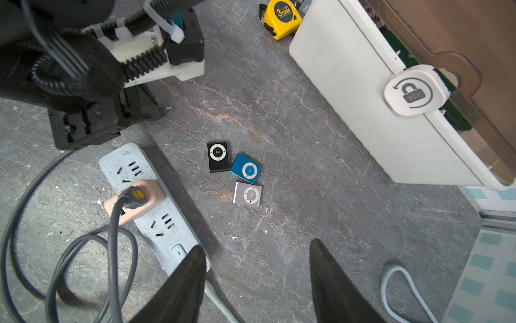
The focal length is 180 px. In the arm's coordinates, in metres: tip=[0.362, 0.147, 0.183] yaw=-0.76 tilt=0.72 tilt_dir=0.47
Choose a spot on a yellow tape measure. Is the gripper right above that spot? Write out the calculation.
Yellow tape measure: pixel (282, 19)
Where the gripper would land: (221, 220)
Error right in the picture ≈ 0.083 m
Error up in the picture ≈ 0.300 m
Picture right, in the arm's axes = (cos(yaw), sin(yaw)) = (cos(-0.76), sin(-0.76)) = (0.725, -0.689)
Picture up, in the arm's axes = (-sin(yaw), cos(yaw)) = (0.689, 0.725)
Move = error right * picture right + error up * picture up = 0.083 * (0.725, -0.689) + 0.300 * (0.689, 0.725) = (0.267, 0.160) m
Target = tip + move = (0.362, 0.147) + (0.267, 0.160) = (0.629, 0.307) m
Length of the move = sqrt(0.267^2 + 0.160^2) = 0.311 m
Lined up (within 0.02 m)? 0.311 >= 0.02, so no
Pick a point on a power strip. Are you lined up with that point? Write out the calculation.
Power strip: pixel (169, 234)
Where the gripper would land: (221, 220)
Error right in the picture ≈ -0.064 m
Error up in the picture ≈ -0.011 m
Picture right, in the arm's axes = (cos(yaw), sin(yaw)) = (cos(-0.76), sin(-0.76)) = (0.725, -0.689)
Picture up, in the arm's axes = (-sin(yaw), cos(yaw)) = (0.689, 0.725)
Move = error right * picture right + error up * picture up = -0.064 * (0.725, -0.689) + (-0.011) * (0.689, 0.725) = (-0.054, 0.036) m
Target = tip + move = (0.362, 0.147) + (-0.054, 0.036) = (0.308, 0.183) m
Length of the move = sqrt((-0.054)^2 + 0.036^2) = 0.065 m
Lined up (within 0.02 m)? 0.065 >= 0.02, so no
